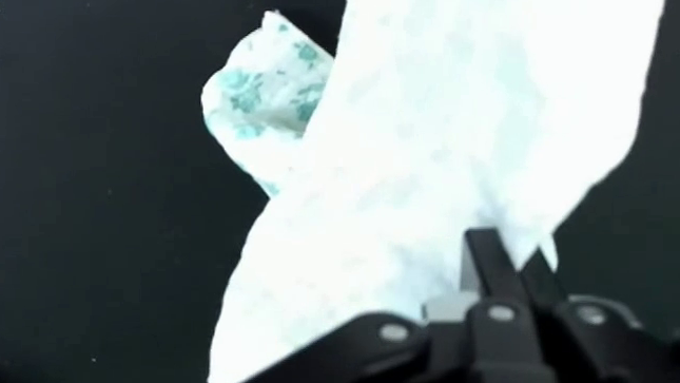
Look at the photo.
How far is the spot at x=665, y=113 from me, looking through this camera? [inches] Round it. ~15 inches
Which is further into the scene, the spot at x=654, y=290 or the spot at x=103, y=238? the spot at x=654, y=290
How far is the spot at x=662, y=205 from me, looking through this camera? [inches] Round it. ~16 inches
